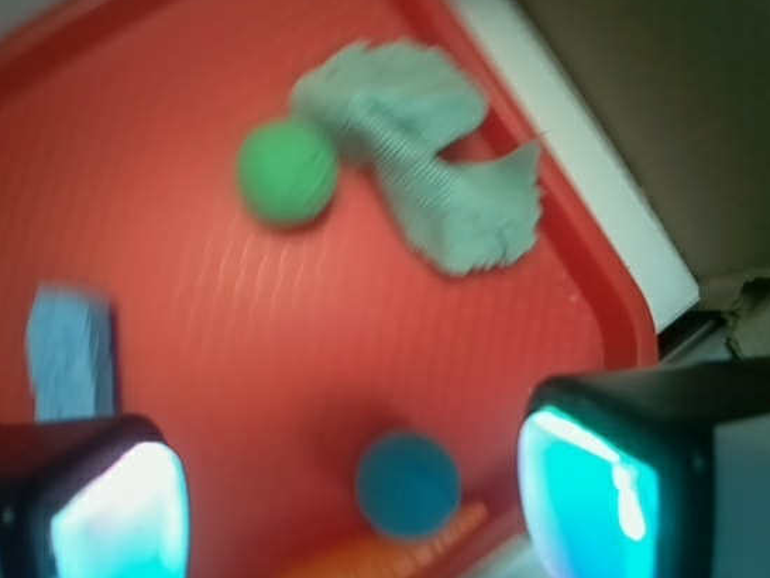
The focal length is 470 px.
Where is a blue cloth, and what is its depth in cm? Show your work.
Location: (69, 323)
Opposite edges: (28, 355), (112, 350)
Apparent span = sqrt((112 - 28)**2 + (355 - 350)**2) = 84 px
Actual span ~ 3.1 cm
Depth = focal length * actual span / apparent span = 470 * 3.1 / 84 = 17.3 cm
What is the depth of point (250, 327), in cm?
20.0
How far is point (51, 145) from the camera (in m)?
0.197
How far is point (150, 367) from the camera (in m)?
0.194
